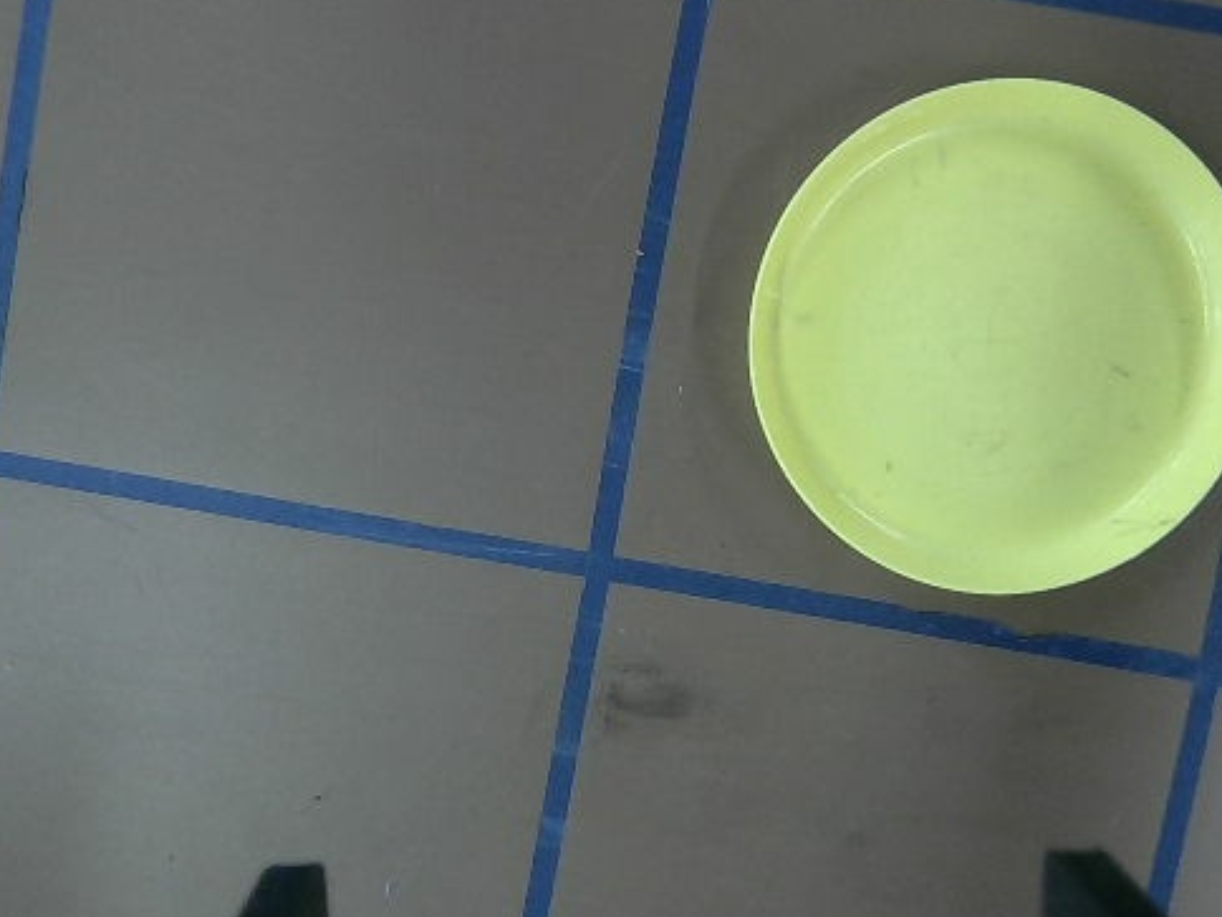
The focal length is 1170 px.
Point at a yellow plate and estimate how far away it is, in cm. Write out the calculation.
Pixel: (1003, 337)
Opposite edges: (1006, 79), (1006, 594)
Span in pixels = 594 − 79 = 515 px
Real span ≈ 18.5 cm
Distance = focal length × real span / span in pixels = 1170 × 18.5 / 515 = 42.0 cm
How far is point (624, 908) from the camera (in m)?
0.455
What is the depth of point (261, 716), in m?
0.451
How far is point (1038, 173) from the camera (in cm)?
42.5
